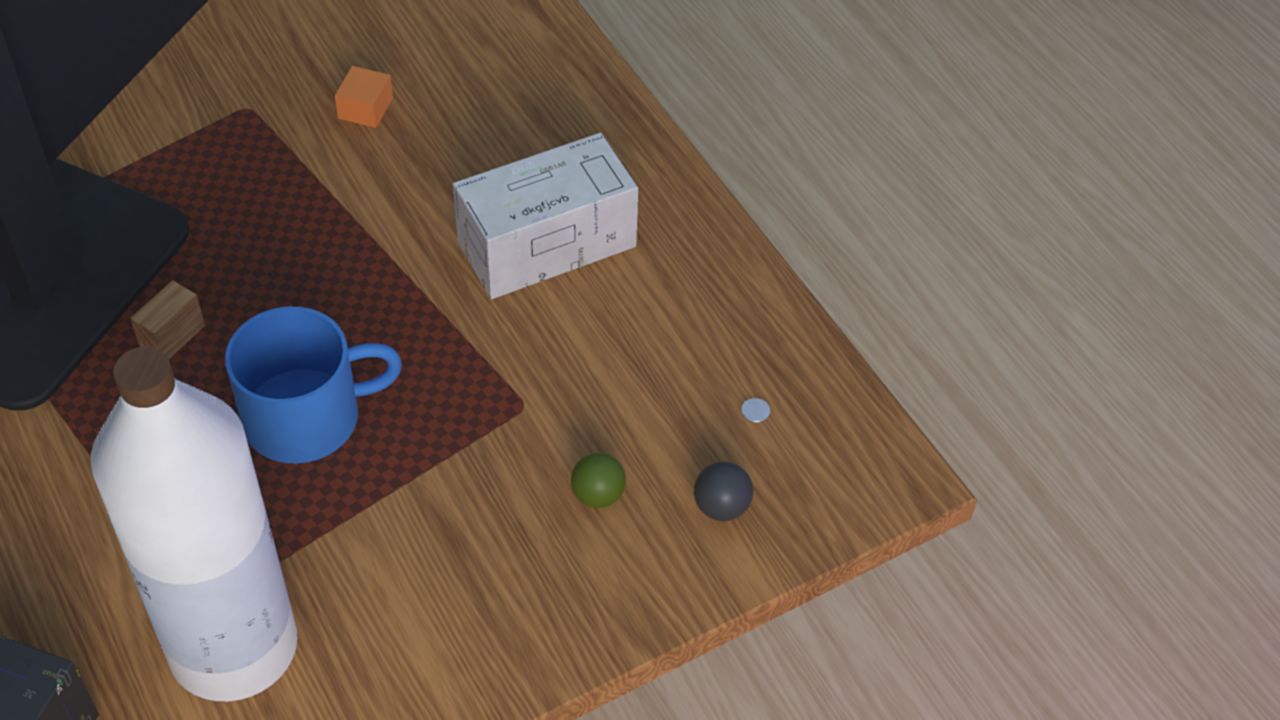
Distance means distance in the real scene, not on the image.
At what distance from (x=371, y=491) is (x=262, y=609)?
0.180 metres

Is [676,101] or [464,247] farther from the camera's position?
[676,101]

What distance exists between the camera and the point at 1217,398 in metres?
2.412

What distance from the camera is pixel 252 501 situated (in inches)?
41.51

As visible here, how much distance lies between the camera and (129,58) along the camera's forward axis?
4.594 ft

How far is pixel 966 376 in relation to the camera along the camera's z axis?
7.952 ft

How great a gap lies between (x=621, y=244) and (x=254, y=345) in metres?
0.305

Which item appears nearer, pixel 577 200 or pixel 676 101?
pixel 577 200

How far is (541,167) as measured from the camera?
1.388 meters

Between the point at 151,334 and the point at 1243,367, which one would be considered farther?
the point at 1243,367

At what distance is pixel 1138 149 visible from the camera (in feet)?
8.833

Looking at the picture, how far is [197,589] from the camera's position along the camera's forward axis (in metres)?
1.067

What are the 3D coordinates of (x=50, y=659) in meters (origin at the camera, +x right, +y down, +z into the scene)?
(-0.370, 0.188, 1.116)

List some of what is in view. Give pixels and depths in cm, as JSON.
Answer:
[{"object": "box", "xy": [546, 215], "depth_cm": 135.8}, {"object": "bottle", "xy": [194, 530], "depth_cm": 101.9}]

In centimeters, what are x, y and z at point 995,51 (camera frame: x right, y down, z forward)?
(56.3, -48.9, 281.5)

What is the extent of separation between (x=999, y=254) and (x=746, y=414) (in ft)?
4.309

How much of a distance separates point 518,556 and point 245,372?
9.72 inches

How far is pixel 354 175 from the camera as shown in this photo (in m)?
1.474
